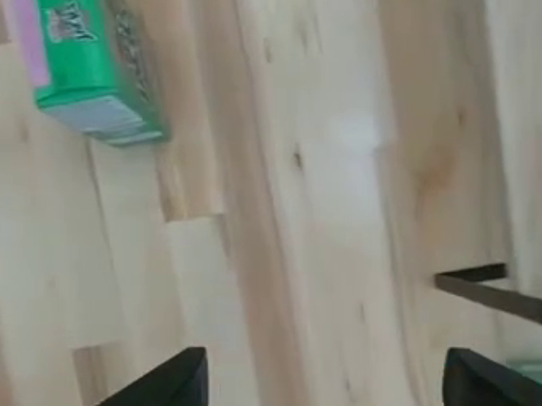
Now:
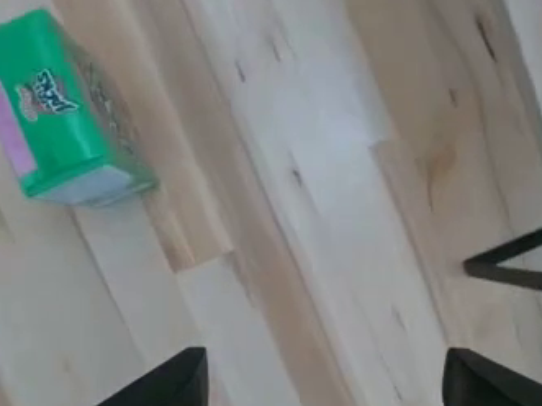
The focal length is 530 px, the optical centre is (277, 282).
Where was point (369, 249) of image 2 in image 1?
[349, 242]
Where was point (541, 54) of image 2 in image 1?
[509, 75]
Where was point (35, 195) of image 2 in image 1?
[44, 109]
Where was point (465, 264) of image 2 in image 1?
[436, 277]
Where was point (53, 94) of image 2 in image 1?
[77, 23]
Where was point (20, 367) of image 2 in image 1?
[10, 274]
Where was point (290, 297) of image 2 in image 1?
[266, 269]
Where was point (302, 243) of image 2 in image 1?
[288, 221]
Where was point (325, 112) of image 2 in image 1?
[336, 106]
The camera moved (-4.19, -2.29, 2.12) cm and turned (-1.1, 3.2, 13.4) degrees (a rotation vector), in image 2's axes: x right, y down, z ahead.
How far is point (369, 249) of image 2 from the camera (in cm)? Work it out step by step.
In image 1: (349, 242)
Lens distortion: small
Corrected for the turn = (349, 242) rotated by (1.1, -3.2, -13.4) degrees = (307, 220)
Disparity in x = 307 − 369 = -62 px
Pixels from centre = 307 − 277 = 30 px
Depth = (focal length × move right − pixels from centre × move ahead) / disparity = (530 × (-4.19) − 30 × 2.12) / (-62) = (-2220.7 − 63.6) / (-62) = -2284.3 / (-62) = 36.8 cm
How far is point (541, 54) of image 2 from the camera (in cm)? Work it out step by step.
In image 1: (509, 75)
Lens distortion: small
Corrected for the turn = (509, 75) rotated by (1.1, -3.2, -13.4) degrees = (422, 23)
Disparity in x = 422 − 541 = -119 px
Pixels from centre = 422 − 277 = 145 px
Depth = (focal length × move right − pixels from centre × move ahead) / disparity = (530 × (-4.19) − 145 × 2.12) / (-119) = (-2220.7 − 307.4) / (-119) = -2528.1 / (-119) = 21.2 cm
